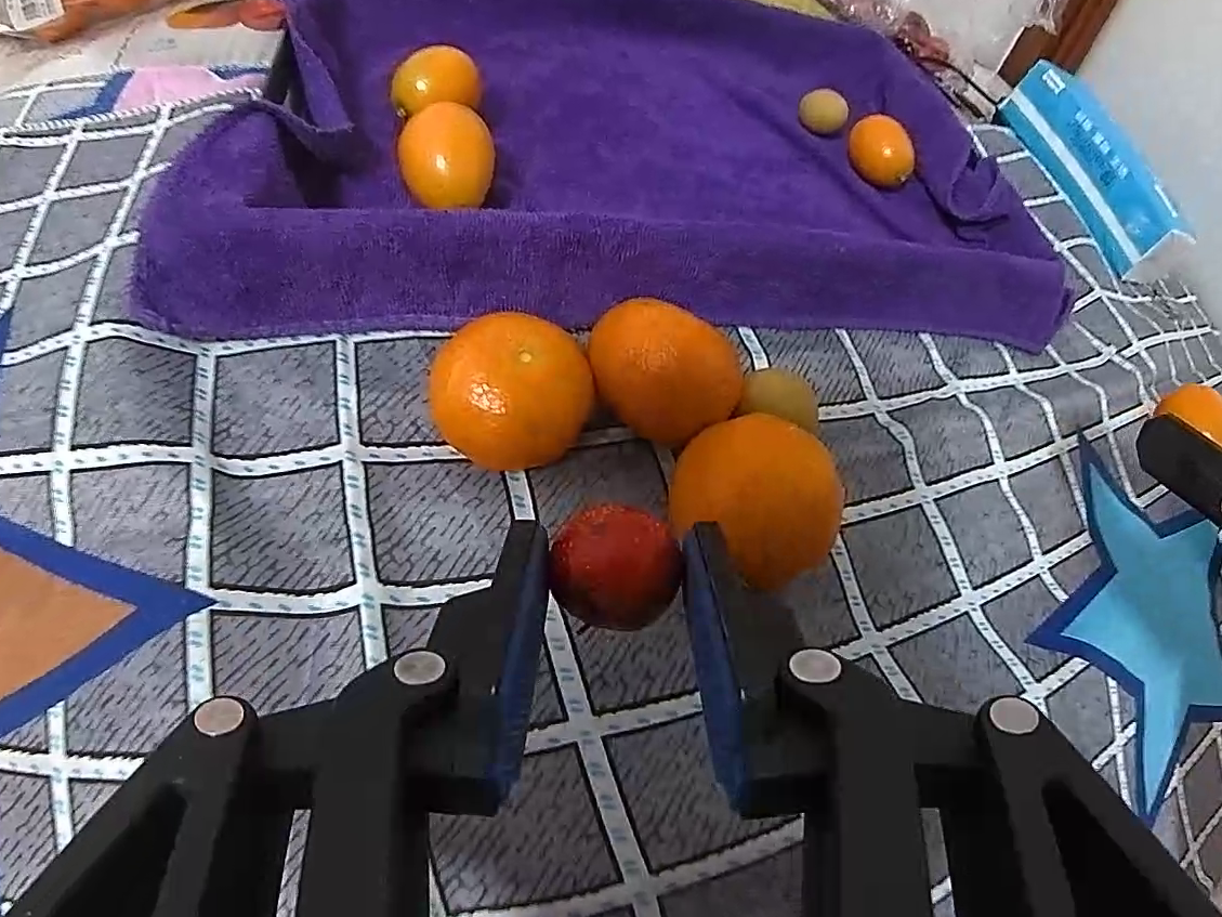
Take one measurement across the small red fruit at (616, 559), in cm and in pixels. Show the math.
Physical size ~ 2.2 cm
Endpoints: (604, 627), (627, 507)
Apparent size = sqrt((627 - 604)**2 + (627 - 507)**2) = 122 px
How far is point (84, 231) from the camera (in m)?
0.17
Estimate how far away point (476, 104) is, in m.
0.23
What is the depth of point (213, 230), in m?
0.15
